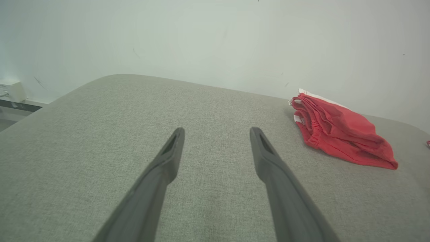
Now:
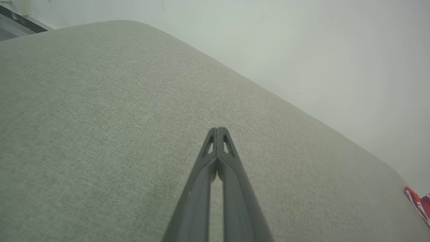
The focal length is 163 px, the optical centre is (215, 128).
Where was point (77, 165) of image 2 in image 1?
[69, 230]
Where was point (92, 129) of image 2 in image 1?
[78, 191]
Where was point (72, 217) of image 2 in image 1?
out of view
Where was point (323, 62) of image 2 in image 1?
[296, 47]
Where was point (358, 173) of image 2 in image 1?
hidden
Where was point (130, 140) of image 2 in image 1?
[114, 190]
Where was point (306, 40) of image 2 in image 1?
[272, 34]
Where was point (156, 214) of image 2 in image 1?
out of view
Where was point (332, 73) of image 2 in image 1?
[310, 54]
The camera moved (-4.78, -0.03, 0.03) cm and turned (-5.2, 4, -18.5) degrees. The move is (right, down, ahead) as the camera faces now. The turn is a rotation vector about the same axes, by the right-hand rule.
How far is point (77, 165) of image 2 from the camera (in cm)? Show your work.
Match in image 1: (69, 230)
Lens distortion: too large to triangulate
Depth by eye ≈ 14.0 cm
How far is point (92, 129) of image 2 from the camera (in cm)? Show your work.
Match in image 1: (78, 191)
Lens distortion: too large to triangulate
Depth by eye ≈ 16.4 cm
